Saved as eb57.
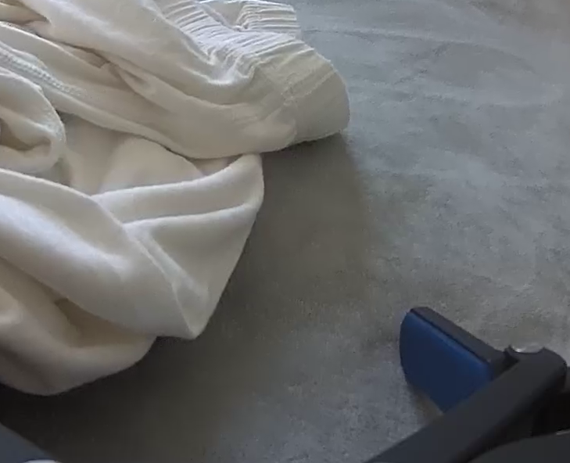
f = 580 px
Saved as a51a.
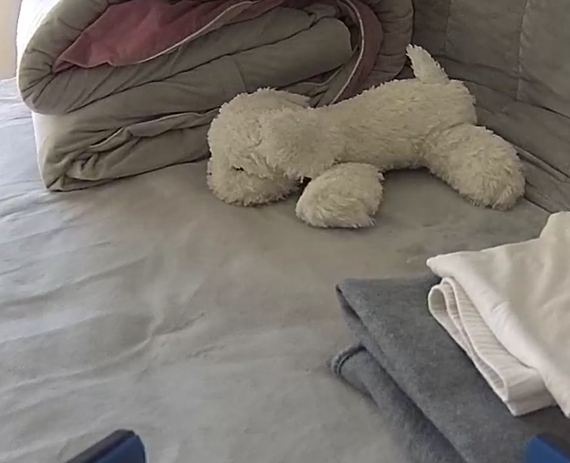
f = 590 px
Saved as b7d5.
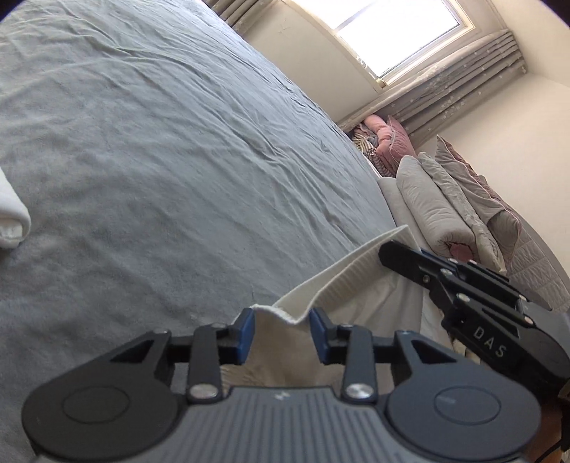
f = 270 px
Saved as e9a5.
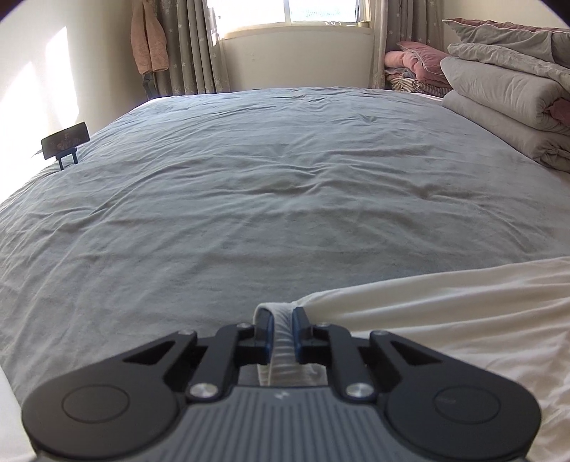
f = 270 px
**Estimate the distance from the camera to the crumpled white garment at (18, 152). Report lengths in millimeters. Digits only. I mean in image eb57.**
126

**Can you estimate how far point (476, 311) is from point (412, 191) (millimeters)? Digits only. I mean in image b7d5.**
1031

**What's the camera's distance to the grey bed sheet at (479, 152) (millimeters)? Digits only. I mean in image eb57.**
233

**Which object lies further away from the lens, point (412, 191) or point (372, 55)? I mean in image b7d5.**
point (372, 55)

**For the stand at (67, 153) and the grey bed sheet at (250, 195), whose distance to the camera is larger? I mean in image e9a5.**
stand

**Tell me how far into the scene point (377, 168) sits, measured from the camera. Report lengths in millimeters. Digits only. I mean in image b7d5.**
1799

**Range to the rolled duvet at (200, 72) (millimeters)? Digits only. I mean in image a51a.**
714

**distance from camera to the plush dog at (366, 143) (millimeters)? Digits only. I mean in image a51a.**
585

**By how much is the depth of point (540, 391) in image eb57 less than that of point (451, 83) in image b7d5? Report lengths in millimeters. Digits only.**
1620

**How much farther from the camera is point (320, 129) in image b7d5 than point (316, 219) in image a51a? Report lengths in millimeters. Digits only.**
322

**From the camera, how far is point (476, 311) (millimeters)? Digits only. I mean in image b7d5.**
104

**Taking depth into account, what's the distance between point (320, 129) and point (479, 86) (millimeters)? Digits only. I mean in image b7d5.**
2288

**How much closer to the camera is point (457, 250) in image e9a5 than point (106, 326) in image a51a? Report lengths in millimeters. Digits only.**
240

